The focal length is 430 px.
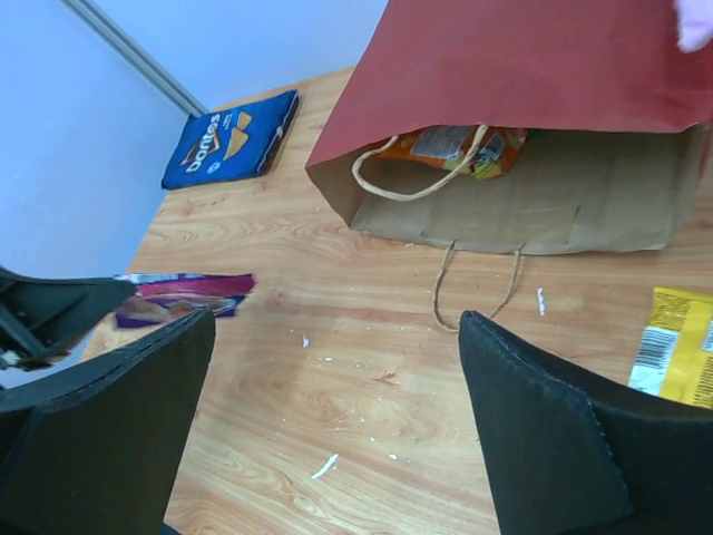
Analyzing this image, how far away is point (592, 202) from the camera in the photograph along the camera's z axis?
37.9 cm

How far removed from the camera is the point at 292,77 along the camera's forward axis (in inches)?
31.50

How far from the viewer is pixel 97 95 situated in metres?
0.806

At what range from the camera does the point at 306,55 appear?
0.741 metres

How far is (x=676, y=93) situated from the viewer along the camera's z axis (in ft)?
0.787

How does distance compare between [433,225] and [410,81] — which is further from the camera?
[433,225]

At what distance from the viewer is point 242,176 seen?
0.722 metres

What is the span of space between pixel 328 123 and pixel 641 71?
27.1cm

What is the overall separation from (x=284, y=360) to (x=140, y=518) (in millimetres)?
400

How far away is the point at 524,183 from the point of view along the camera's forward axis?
1.435ft

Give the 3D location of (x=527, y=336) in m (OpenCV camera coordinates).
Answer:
(0.148, 0.061, 0.368)

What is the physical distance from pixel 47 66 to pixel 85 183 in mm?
202

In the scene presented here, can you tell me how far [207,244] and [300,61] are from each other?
1.177 ft

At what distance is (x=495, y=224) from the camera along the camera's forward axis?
43.1cm

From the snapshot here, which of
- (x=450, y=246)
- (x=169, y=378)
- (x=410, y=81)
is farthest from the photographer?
(x=450, y=246)

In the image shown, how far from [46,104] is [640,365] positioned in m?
0.921

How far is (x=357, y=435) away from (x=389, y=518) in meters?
0.076

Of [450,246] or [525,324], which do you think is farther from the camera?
[450,246]

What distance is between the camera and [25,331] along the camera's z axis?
0.322 metres

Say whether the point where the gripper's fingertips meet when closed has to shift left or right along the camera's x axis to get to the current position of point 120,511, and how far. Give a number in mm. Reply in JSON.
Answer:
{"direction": "left", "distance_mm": 43}

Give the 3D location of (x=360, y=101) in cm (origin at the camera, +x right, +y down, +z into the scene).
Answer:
(0.7, -15.4, 40.9)

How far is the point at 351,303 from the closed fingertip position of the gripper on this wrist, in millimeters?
337

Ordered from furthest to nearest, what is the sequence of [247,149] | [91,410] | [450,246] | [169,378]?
[247,149]
[450,246]
[169,378]
[91,410]

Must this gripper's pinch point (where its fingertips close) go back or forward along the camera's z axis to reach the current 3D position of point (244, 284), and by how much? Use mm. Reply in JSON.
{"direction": "forward", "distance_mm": 234}

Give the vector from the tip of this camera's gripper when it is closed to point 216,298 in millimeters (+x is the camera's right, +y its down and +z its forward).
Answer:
(-114, 10, 232)

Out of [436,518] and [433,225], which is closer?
[436,518]

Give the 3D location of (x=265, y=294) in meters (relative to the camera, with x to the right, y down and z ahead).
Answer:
(-0.114, 0.039, 0.566)
